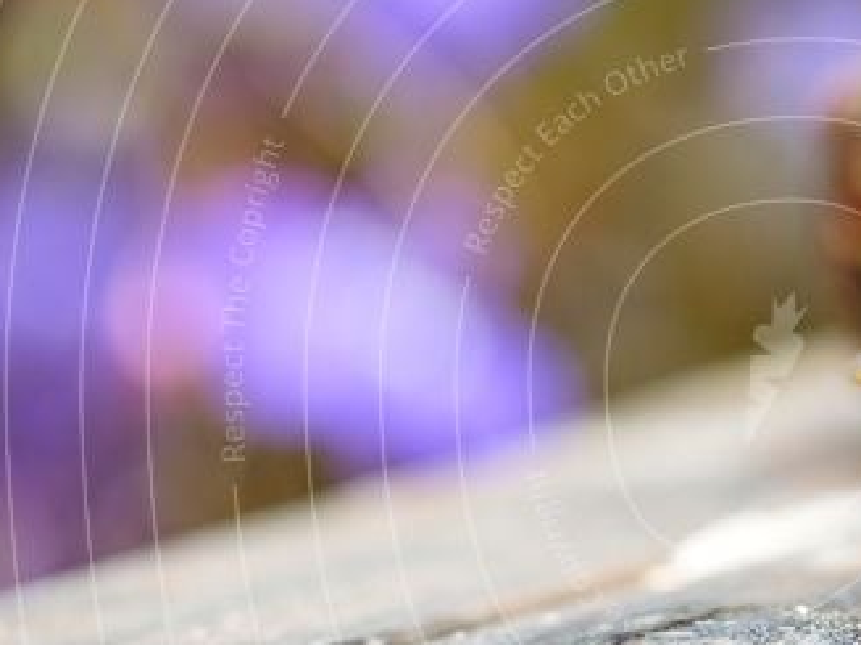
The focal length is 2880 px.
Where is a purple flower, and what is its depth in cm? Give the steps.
Position in the image: (330, 330)
Endpoints: (130, 267), (572, 398)
Apparent size = √((572 - 130)² + (398 - 267)²) = 461 px
Real size ≈ 3.3 cm
Depth = focal length × real size / apparent size = 2880 × 3.3 / 461 = 20.6 cm
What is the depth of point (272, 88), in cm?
20.6
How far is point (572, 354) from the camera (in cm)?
21.9
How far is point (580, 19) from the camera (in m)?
0.212
